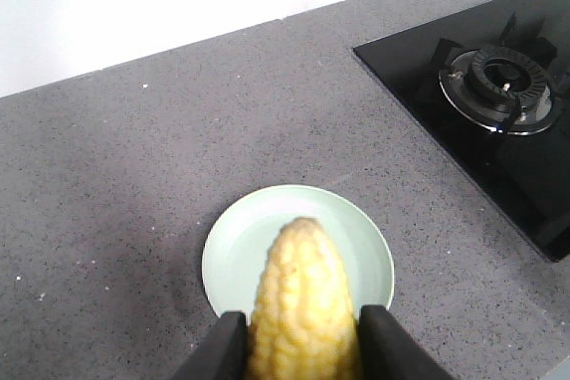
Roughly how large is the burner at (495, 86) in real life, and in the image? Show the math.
True size ≈ 16.4 cm
Edges: (450, 64), (556, 117)
Size in the image = √((556 - 450)² + (117 - 64)²) = 119 px
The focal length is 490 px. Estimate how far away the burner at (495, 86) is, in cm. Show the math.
Distance from the camera = focal length · true size / size in the image = 490 · 16.4 / 119 = 67.5 cm
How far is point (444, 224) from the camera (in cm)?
58.2
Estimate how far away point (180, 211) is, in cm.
53.9
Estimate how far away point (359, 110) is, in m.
0.666
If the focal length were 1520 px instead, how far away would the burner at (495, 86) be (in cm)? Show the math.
Distance from the camera = focal length · true size / size in the image = 1520 · 16.4 / 119 = 209.5 cm
